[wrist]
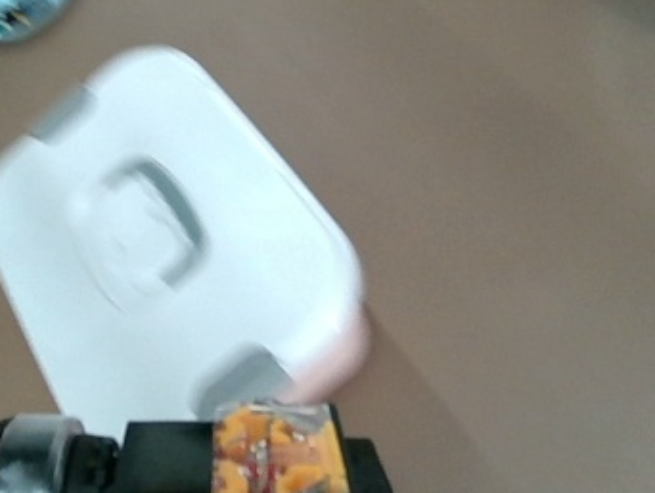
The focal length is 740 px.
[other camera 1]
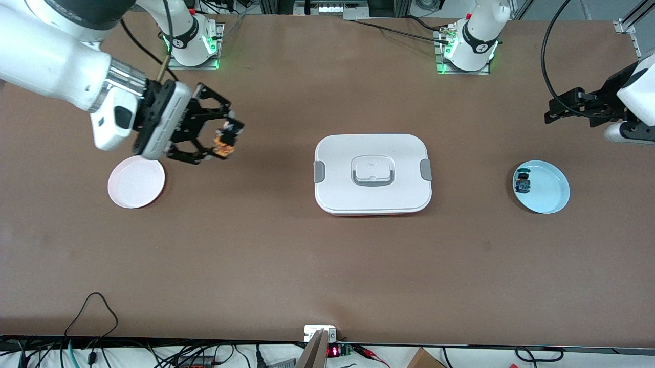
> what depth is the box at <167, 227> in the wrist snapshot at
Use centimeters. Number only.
55.6
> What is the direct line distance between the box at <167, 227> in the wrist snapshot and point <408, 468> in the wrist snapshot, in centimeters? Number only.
26.4
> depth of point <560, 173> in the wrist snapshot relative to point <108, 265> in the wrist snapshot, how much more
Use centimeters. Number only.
9.8
